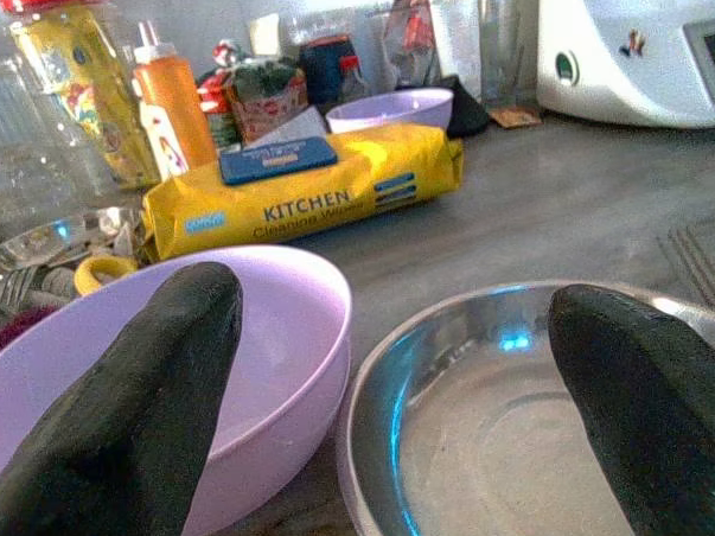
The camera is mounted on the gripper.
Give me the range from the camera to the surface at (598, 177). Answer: The z-distance from the camera to the surface at (598, 177) is 38.7 cm.
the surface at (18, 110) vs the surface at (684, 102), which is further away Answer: Of the surface at (18, 110) and the surface at (684, 102), the camera is farther from the surface at (18, 110).
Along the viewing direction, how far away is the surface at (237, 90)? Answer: Measured from the camera, the surface at (237, 90) is 48.8 cm away.
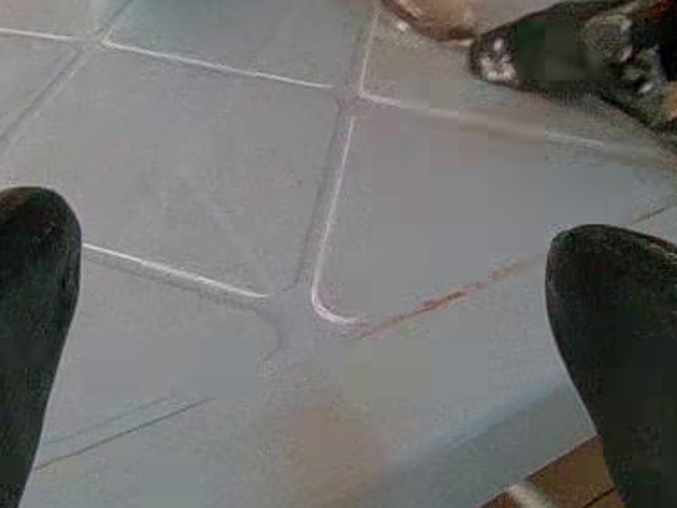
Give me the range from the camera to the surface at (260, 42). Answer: The z-distance from the camera to the surface at (260, 42) is 28.3 cm.
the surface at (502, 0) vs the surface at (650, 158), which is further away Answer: Of the surface at (502, 0) and the surface at (650, 158), the camera is farther from the surface at (502, 0).
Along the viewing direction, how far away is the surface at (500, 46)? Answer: Measured from the camera, the surface at (500, 46) is 25.5 cm away.
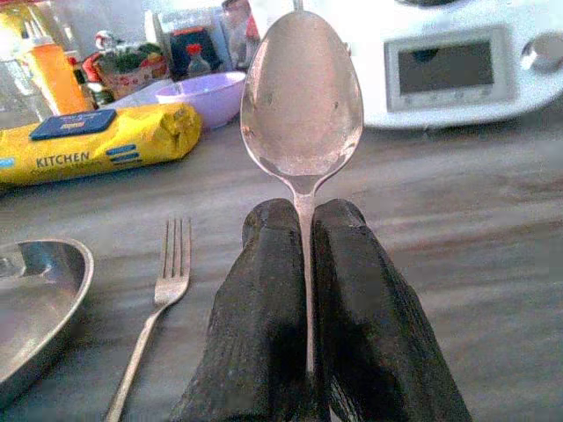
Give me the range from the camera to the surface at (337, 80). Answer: The z-distance from the camera to the surface at (337, 80) is 12.1 cm.
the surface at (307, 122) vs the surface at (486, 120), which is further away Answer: Of the surface at (307, 122) and the surface at (486, 120), the camera is farther from the surface at (486, 120).
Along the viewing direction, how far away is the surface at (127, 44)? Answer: Measured from the camera, the surface at (127, 44) is 56.1 cm away.
